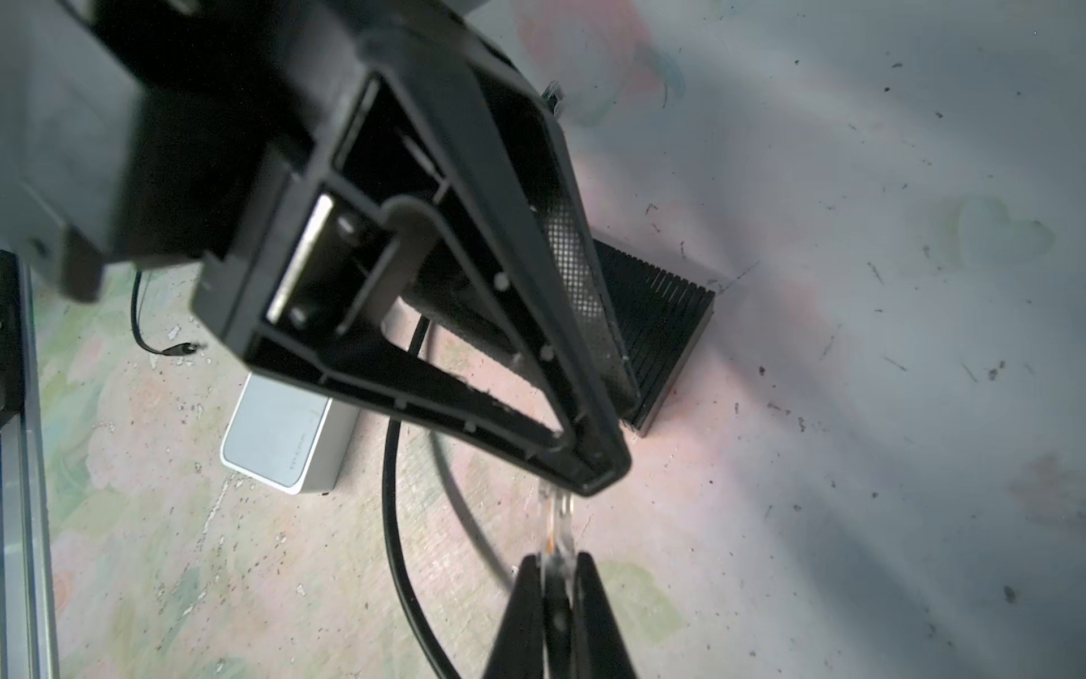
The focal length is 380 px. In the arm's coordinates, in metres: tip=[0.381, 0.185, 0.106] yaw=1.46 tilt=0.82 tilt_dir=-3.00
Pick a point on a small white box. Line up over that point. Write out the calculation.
Small white box: pixel (288, 430)
Going straight down, the gripper lands at: (599, 533)
Gap right in the picture ≈ -0.173 m
Gap up in the picture ≈ 0.049 m
Picture right, in the arm's axes = (cos(yaw), sin(yaw)) = (cos(1.46), sin(1.46)) = (0.111, 0.994)
Picture up, in the arm's axes = (-sin(yaw), cos(yaw)) = (-0.994, 0.111)
Move = gap right × picture right + gap up × picture up = -0.173 × (0.111, 0.994) + 0.049 × (-0.994, 0.111) = (-0.068, -0.167) m
New position = tip + move = (0.381, 0.185) + (-0.068, -0.167) = (0.313, 0.018) m
Length of the move = √((-0.068)² + (-0.167)²) = 0.180 m
Lined up to begin with (within 0.02 m)? 0.180 ≥ 0.02, so no
